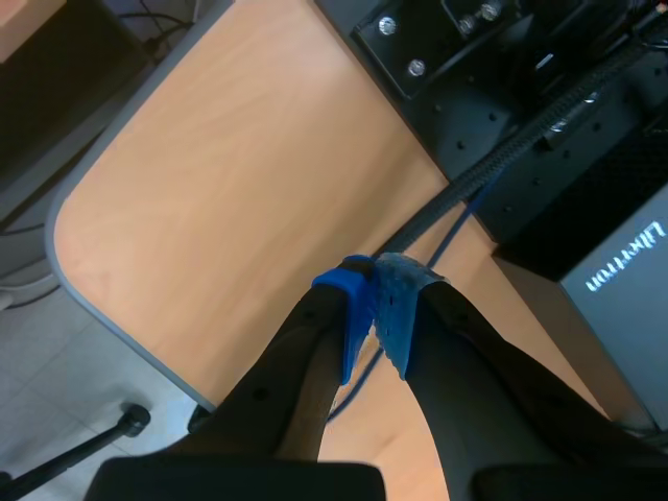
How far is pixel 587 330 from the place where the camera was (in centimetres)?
25.1

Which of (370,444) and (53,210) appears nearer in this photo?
(53,210)

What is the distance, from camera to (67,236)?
0.25m

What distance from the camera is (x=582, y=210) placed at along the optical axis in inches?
10.46

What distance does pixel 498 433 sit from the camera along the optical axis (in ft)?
0.24

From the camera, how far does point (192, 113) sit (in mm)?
250

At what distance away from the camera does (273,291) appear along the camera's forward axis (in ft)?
0.94

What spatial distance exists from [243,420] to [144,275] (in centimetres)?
23.2

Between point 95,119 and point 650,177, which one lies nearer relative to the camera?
point 650,177

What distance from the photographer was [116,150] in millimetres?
247

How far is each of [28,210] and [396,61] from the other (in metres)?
0.46

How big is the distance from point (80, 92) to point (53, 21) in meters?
0.06

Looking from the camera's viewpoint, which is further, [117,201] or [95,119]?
[95,119]

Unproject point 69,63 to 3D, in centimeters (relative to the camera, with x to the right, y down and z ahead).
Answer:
(-24.9, -18.1, 37.7)

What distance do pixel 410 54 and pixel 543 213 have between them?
0.480 feet

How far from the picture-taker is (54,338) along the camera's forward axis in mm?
964

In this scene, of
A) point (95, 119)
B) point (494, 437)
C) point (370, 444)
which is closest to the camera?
point (494, 437)

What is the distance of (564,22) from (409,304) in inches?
7.67

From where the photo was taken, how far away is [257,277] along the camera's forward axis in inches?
11.05

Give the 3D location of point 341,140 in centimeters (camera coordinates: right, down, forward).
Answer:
(0.3, -7.7, 27.0)

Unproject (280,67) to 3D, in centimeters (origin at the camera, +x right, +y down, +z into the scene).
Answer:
(-3.6, -11.8, 25.3)

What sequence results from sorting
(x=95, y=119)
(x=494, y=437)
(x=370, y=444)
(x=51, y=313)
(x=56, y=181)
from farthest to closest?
1. (x=51, y=313)
2. (x=56, y=181)
3. (x=95, y=119)
4. (x=370, y=444)
5. (x=494, y=437)

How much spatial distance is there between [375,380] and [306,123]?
0.632 feet
